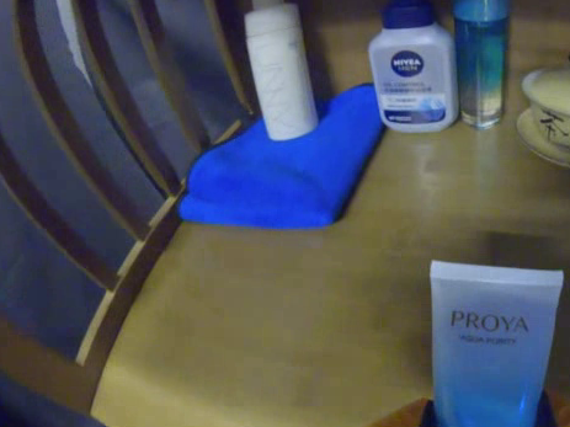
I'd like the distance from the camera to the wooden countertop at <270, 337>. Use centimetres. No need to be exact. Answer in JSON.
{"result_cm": 21}

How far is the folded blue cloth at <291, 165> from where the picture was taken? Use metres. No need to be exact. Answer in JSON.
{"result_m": 0.28}

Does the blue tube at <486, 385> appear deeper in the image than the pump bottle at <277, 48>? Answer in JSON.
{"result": false}

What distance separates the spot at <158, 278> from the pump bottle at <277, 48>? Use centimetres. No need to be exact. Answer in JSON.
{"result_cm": 21}

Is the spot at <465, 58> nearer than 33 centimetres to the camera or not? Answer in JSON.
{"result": true}

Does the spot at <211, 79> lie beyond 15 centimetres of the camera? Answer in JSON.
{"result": true}

